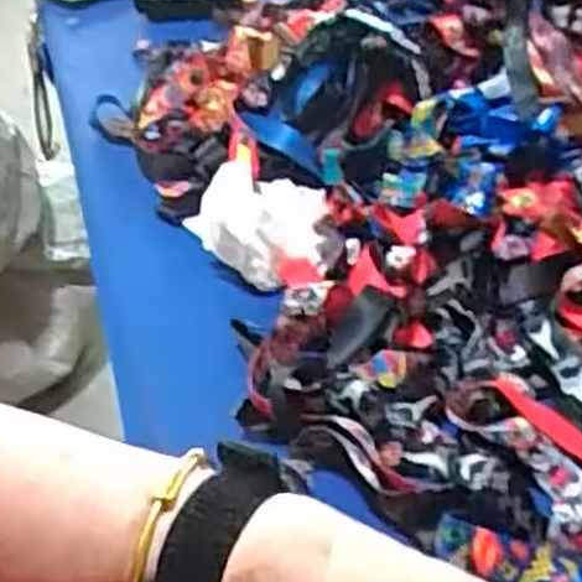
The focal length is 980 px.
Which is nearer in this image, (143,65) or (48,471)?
(48,471)

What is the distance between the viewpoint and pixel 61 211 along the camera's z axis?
1598 mm

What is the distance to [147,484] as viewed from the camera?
0.311 m

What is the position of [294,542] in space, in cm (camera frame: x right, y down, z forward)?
(0.1, 7.4, 29.5)

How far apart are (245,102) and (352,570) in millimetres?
495

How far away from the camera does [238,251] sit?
1.977 feet

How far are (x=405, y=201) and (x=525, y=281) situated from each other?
0.088m

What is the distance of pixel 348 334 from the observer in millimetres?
525

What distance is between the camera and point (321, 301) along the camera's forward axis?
20.88 inches

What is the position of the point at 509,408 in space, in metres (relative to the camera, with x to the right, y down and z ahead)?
(0.115, 0.062, 0.528)

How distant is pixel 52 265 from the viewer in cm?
151.9

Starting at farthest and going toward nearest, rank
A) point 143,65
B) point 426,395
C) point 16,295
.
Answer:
point 16,295 > point 143,65 > point 426,395

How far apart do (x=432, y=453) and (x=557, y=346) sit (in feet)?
0.343

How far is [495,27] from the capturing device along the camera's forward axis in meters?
0.707

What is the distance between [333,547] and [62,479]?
8.8 centimetres

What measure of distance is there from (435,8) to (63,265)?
920 millimetres

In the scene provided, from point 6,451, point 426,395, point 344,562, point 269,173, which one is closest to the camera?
point 344,562

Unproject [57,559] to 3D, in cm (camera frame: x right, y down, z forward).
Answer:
(-7.1, 8.2, 30.4)

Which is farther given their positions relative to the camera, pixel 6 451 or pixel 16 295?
pixel 16 295

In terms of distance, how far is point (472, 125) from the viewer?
655 millimetres

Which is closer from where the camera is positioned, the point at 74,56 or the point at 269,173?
the point at 269,173

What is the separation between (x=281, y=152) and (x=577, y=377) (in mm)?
265

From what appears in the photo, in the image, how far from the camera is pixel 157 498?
30.7 centimetres
